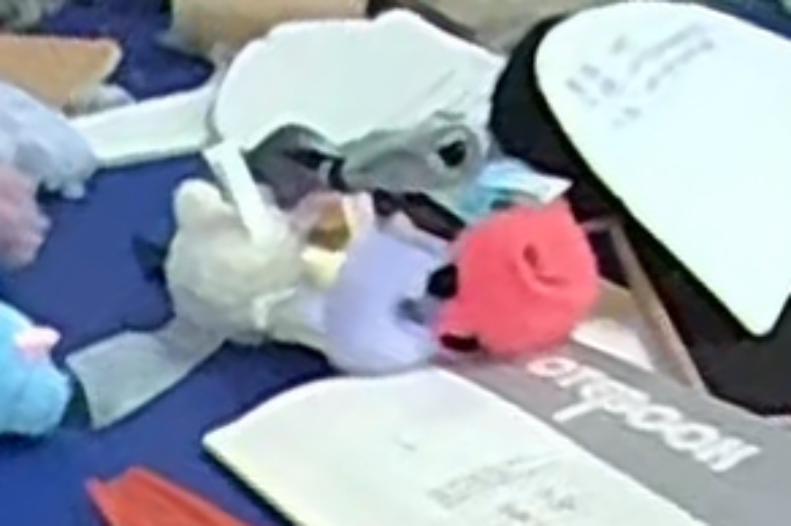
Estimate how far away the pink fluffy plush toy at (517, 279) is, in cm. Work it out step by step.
Edges: (441, 299), (597, 299)
Actual size ≈ 5.7 cm
Size in pixels = 597 - 441 = 156 px
Focal length ≈ 1920 px
Depth = focal length × actual size / size in pixels = 1920 × 5.7 / 156 = 70.2 cm
